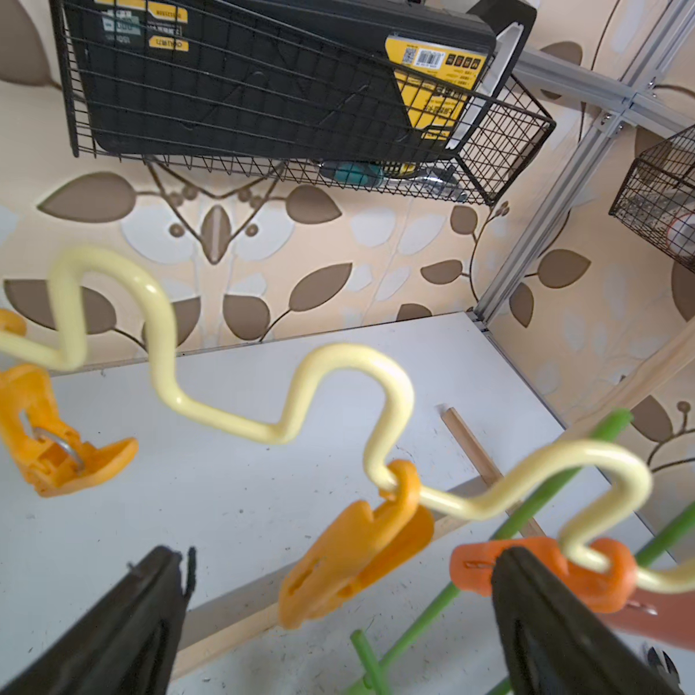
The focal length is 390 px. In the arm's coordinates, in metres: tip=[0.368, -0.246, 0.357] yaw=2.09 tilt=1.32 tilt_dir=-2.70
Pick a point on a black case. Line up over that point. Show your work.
Black case: pixel (275, 90)
Going straight down, the gripper lands: below the picture
Offset right in the picture ≈ -0.052 m
Offset up in the picture ≈ 0.227 m
Picture right, in the arm's axes = (cos(yaw), sin(yaw)) = (cos(2.09), sin(2.09)) = (-0.496, 0.868)
Picture up, in the arm's axes = (-sin(yaw), cos(yaw)) = (-0.868, -0.496)
Move = offset right × picture right + offset up × picture up = -0.052 × (-0.496, 0.868) + 0.227 × (-0.868, -0.496) = (-0.171, -0.158) m
New position = tip + move = (0.368, -0.246) + (-0.171, -0.158) = (0.197, -0.404) m
Length of the move = √((-0.171)² + (-0.158)²) = 0.233 m
Lined up before moving (within 0.02 m)? 0.233 ≥ 0.02, so no
